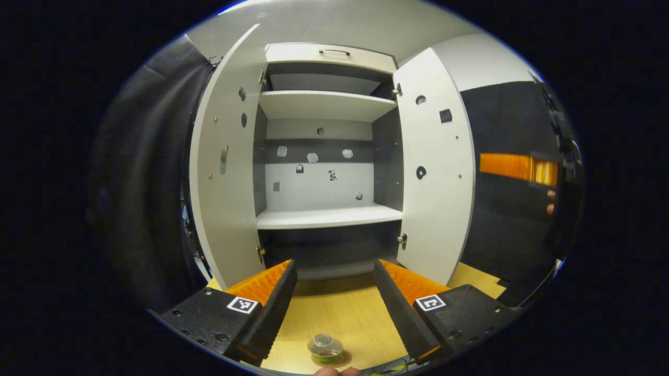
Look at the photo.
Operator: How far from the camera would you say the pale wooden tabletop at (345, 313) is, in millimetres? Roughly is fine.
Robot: Depth: 392 mm.
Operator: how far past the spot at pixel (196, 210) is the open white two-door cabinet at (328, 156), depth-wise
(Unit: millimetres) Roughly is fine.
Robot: By about 532 mm.
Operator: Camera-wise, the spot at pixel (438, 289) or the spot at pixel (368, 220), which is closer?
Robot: The spot at pixel (438, 289), I think.
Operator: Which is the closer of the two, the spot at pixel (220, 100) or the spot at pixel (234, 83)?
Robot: Should be the spot at pixel (220, 100).
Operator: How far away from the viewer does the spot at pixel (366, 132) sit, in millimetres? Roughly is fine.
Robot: Approximately 718 mm.
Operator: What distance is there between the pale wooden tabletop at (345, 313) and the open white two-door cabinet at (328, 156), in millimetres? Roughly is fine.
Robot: About 677 mm, straight-line.
